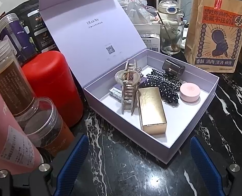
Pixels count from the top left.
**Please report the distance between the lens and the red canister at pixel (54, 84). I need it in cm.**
26.1

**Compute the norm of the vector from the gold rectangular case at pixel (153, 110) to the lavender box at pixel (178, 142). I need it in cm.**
8.0

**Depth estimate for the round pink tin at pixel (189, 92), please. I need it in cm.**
33.4

